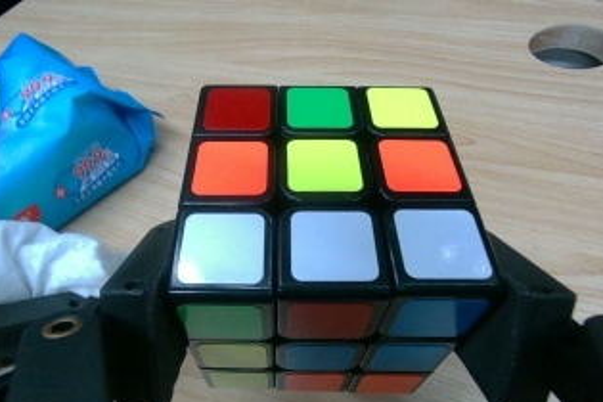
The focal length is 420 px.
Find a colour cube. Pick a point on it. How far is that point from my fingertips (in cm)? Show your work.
Where the fingertips would meet: pixel (306, 253), depth ≈ 11.2 cm
Colour cube: pixel (318, 192), depth ≈ 8.0 cm
Forward = object depth - fingertip depth = 8.0 - 11.2 = -3.2 cm
Right of the fingertips ≈ 0.0 cm
Down from the fingertips ≈ -1.4 cm
Straight-line distance = √(forward² + right² + down²) = √((-3.2)² + 0.0² + (-1.4)²) = 3.5 cm
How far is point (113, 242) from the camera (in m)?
0.23
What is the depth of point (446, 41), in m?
0.29
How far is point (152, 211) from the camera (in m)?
0.24
